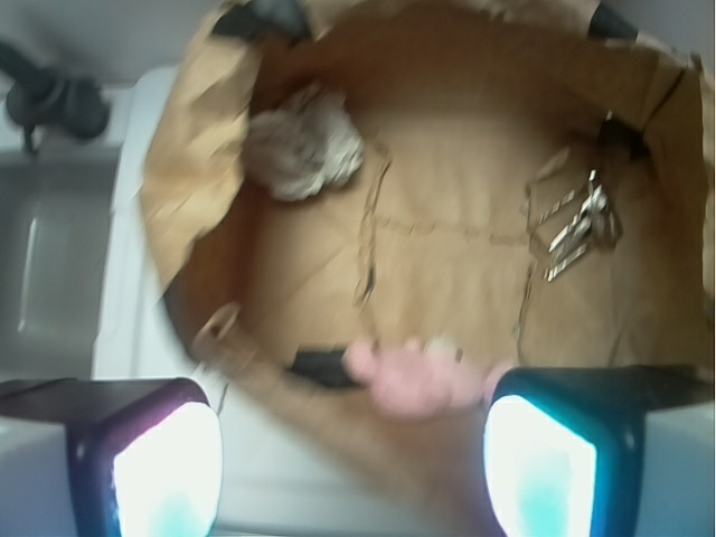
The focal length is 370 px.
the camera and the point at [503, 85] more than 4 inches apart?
Yep

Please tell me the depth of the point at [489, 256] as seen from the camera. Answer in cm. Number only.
22.9

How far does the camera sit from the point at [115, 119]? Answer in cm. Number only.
25.9

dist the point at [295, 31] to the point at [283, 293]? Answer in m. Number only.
0.140

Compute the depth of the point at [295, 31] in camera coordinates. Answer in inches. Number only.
5.5

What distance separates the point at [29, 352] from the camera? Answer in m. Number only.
0.292

